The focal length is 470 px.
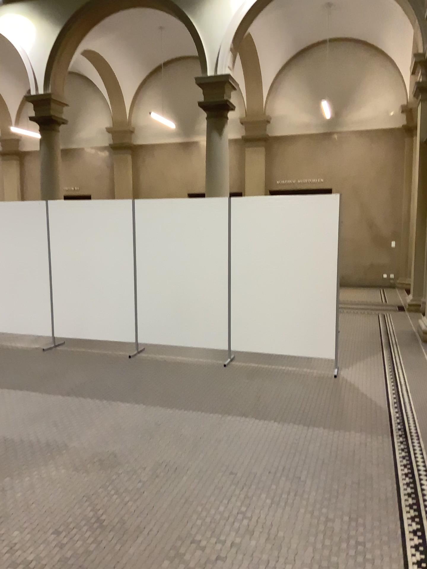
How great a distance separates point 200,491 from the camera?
2846 millimetres

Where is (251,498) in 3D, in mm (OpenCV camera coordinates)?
(226, 1282, 2768)

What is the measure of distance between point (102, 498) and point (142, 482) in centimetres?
27

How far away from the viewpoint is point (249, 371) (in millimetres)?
4934

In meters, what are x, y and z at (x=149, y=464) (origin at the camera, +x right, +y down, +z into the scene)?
(-0.42, 1.24, 3.16)

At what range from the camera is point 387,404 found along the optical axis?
13.5ft

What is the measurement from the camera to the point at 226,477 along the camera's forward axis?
3.00 m

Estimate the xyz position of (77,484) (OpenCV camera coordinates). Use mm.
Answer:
(-828, 1268, 2916)

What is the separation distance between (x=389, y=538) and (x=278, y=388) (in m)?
2.14

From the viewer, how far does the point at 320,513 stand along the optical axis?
2.60 m

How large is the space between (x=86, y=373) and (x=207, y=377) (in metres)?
1.23

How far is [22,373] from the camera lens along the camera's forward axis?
4809 millimetres

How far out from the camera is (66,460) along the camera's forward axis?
127 inches

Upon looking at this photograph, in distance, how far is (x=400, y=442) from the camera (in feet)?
11.4

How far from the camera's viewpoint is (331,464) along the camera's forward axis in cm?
316
